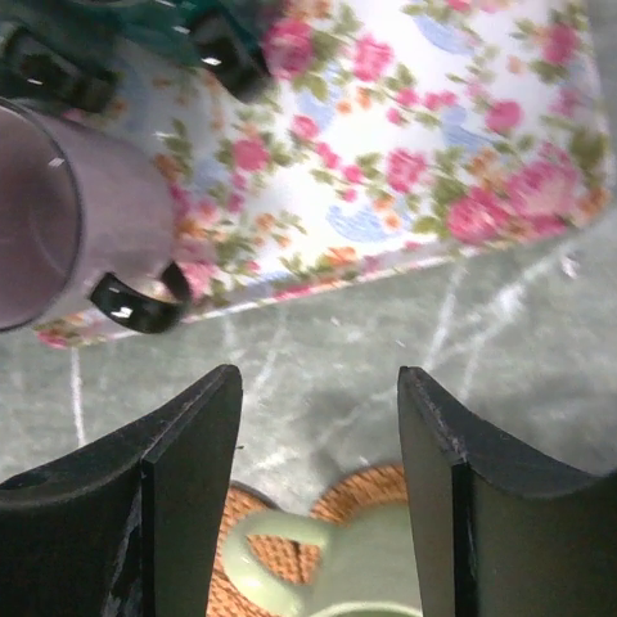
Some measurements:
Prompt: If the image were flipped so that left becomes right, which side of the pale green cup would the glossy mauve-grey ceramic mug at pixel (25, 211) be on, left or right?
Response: right

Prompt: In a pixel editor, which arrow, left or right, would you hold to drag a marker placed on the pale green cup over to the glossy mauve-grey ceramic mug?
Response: left

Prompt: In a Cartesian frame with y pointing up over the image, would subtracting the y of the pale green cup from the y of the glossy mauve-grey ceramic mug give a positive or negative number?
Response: positive

